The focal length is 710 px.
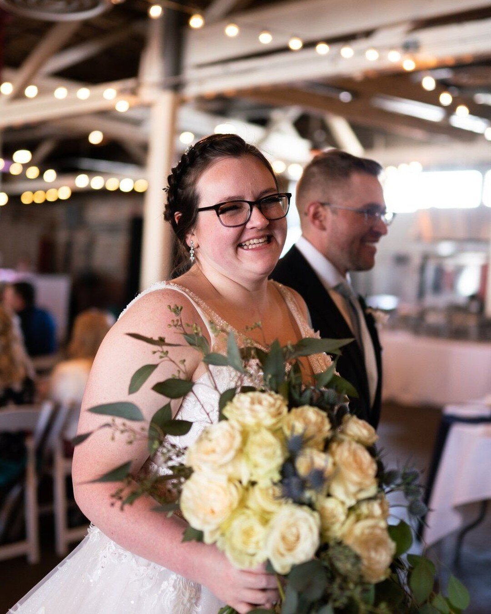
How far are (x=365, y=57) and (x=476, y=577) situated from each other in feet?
11.3

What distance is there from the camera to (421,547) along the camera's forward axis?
161 inches

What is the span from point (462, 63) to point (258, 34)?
167 cm

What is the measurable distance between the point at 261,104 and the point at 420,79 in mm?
4324

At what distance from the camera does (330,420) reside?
1119 mm

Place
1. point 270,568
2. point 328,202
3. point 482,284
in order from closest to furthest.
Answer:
point 270,568, point 328,202, point 482,284

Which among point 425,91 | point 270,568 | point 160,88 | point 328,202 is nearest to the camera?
point 270,568

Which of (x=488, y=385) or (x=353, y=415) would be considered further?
(x=488, y=385)

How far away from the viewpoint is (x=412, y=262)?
12.8m

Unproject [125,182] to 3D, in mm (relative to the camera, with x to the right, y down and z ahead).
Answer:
(-2123, -2203, 12617)

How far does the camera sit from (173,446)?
1.12 metres

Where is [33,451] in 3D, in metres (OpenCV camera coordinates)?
(-1.22, 0.83, 4.13)

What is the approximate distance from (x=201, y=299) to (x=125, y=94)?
5.60 m

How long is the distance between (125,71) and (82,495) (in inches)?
399

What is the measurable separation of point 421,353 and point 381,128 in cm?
493

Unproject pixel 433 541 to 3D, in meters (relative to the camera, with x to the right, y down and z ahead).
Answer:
(1.07, 1.34, 4.09)

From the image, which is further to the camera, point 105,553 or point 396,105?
point 396,105

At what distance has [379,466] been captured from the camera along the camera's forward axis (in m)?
1.16

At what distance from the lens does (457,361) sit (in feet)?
28.0

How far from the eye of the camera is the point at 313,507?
0.99m

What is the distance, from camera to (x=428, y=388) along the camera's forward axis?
889cm

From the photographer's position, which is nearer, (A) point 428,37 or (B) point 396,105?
(A) point 428,37

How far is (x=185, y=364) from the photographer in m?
1.37
